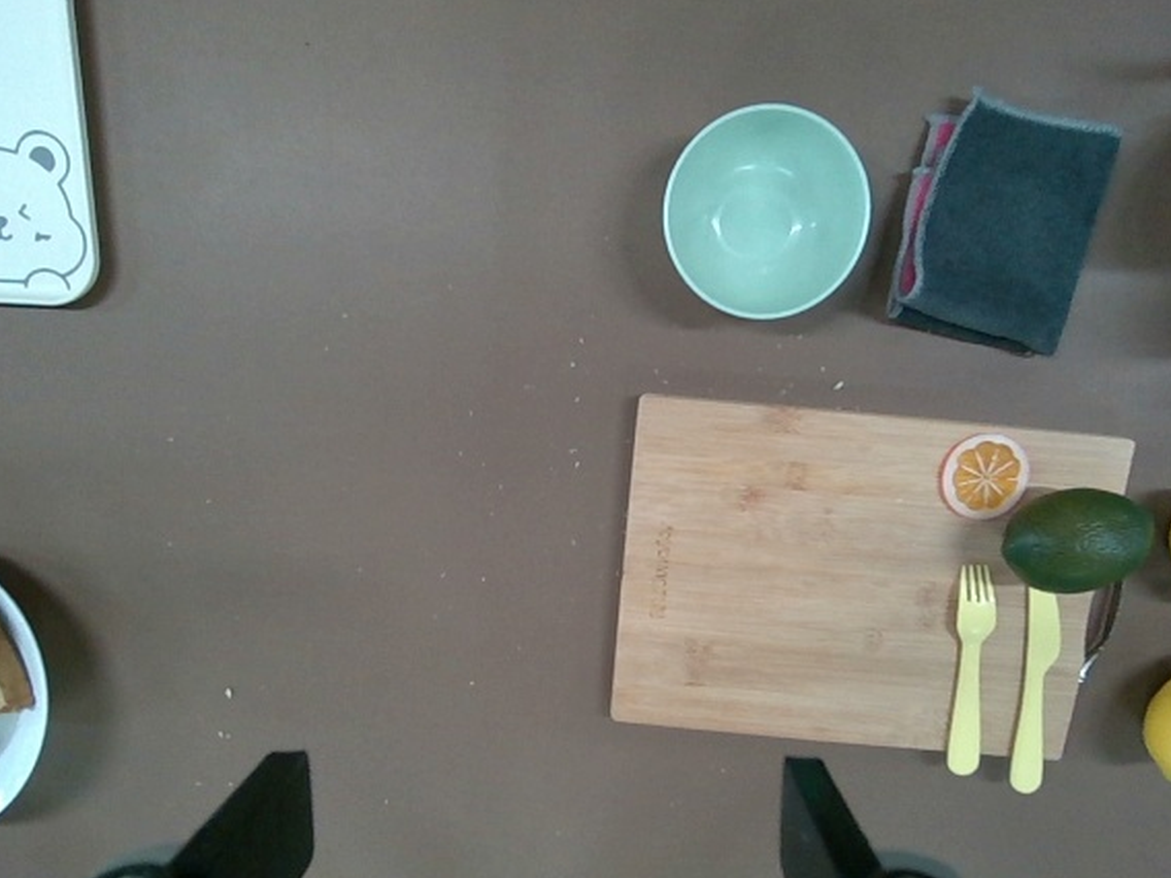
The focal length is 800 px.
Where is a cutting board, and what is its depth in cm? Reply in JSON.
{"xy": [850, 586], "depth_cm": 54.7}
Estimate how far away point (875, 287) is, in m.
0.515
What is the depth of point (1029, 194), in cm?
48.3
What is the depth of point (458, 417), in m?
0.547
